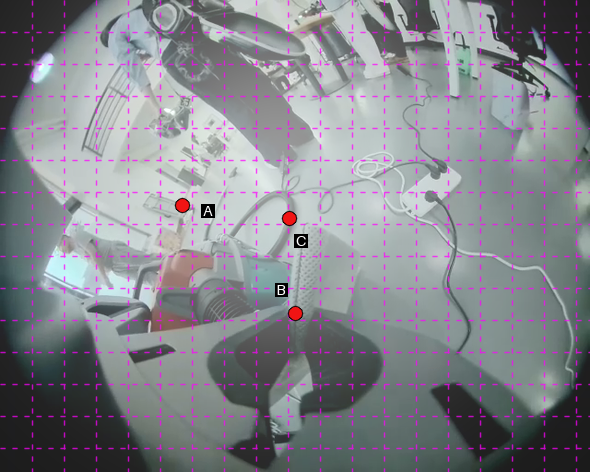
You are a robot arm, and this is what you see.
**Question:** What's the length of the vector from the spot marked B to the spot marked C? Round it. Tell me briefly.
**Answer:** 2 ft or so.

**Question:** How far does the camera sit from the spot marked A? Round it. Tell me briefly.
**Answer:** I'd estimate 9 ft.

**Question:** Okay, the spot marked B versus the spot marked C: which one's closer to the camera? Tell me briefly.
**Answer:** The spot marked B is nearer.

